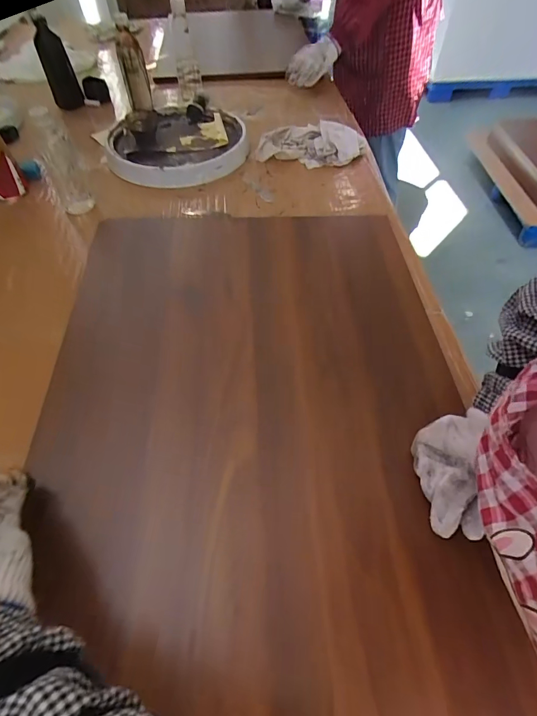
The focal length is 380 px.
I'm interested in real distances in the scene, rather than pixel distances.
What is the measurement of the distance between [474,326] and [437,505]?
164.8 cm

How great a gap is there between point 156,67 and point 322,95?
0.537m

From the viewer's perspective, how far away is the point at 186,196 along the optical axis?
29.90 inches

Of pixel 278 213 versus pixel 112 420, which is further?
pixel 278 213

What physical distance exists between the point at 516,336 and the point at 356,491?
223 millimetres

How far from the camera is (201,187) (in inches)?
30.21

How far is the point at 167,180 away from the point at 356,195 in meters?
0.381

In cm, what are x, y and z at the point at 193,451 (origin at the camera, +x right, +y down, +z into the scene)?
(-9.8, 12.3, 49.9)

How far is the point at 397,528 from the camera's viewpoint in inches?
15.07

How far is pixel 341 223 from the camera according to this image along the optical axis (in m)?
0.671

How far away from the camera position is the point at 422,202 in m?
2.410

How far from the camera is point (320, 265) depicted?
0.621 m

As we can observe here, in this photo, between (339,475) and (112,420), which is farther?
(112,420)

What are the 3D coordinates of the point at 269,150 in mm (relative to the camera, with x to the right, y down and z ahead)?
(2, -448, 815)

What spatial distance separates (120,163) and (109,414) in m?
0.548

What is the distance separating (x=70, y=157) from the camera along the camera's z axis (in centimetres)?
65.6

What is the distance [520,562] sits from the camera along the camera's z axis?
20.0 cm

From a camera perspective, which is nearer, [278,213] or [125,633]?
[125,633]

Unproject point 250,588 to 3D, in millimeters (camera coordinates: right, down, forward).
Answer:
(-17, 214, 350)

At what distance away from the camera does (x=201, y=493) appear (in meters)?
0.491

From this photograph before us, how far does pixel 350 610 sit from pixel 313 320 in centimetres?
36.2

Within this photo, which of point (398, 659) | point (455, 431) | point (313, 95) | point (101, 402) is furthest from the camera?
point (313, 95)

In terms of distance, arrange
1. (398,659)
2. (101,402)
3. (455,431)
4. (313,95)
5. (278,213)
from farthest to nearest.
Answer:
1. (313,95)
2. (278,213)
3. (101,402)
4. (455,431)
5. (398,659)
